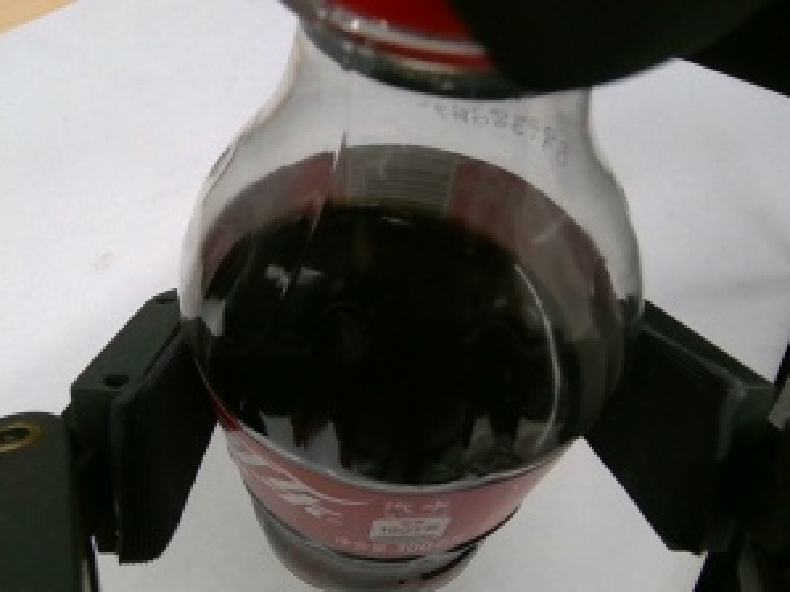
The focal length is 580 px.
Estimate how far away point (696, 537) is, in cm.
7.8
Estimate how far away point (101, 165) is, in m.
0.312
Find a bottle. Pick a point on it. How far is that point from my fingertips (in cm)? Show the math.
Where the fingertips would meet: at (400, 355), depth: about 11.4 cm
Bottle: at (410, 305), depth: about 6.6 cm
Forward = object depth - fingertip depth = 6.6 - 11.4 = -4.8 cm
Right of the fingertips: about -0.3 cm
Down from the fingertips: about -0.9 cm
Distance = sqrt(forward^2 + right^2 + down^2) = sqrt((-4.8)^2 + (-0.3)^2 + (-0.9)^2) = 4.9 cm
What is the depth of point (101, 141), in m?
0.324
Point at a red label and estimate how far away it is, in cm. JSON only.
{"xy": [384, 524], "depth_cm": 8.0}
